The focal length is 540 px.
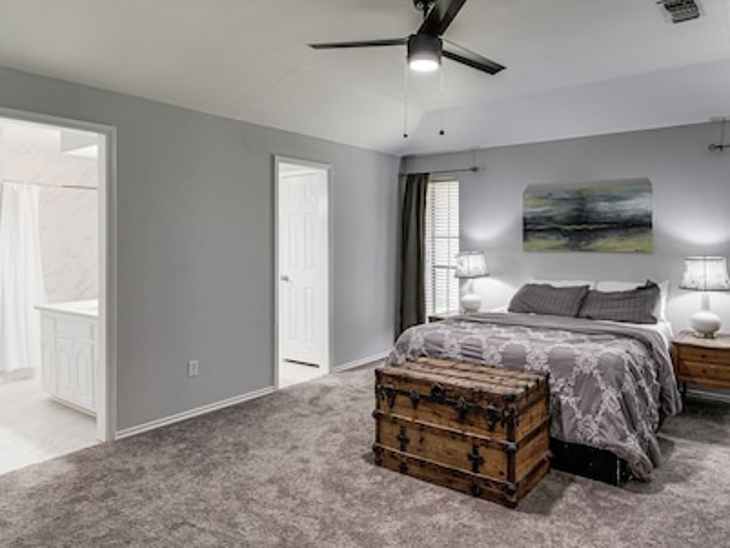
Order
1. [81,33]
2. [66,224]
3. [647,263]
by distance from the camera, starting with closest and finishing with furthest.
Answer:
1. [81,33]
2. [647,263]
3. [66,224]

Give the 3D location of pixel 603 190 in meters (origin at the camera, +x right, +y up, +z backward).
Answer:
(2.26, 0.80, -4.90)

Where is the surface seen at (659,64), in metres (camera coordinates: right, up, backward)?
(2.18, 1.55, -3.72)

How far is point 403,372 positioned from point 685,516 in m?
1.61

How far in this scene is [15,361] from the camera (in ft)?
18.4

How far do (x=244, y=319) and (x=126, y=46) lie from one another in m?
2.32

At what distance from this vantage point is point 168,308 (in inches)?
165

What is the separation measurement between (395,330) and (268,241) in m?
2.23

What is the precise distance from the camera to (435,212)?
6.21 m

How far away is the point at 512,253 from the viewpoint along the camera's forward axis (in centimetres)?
554

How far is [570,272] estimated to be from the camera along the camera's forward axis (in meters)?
5.16

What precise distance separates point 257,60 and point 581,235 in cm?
334

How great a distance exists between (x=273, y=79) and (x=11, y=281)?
3.47 m

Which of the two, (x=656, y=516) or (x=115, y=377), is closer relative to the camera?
(x=656, y=516)

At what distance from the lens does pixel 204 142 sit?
14.2 ft

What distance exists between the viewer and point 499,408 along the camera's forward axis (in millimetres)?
2837

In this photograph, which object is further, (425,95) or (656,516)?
(425,95)

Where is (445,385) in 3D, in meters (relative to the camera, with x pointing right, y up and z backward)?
(0.46, -0.62, -3.06)

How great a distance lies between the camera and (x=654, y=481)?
9.96 feet

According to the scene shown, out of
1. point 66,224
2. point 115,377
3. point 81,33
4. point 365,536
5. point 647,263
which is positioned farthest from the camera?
point 66,224

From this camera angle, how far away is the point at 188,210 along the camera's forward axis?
425 centimetres

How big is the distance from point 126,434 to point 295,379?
1.78 m
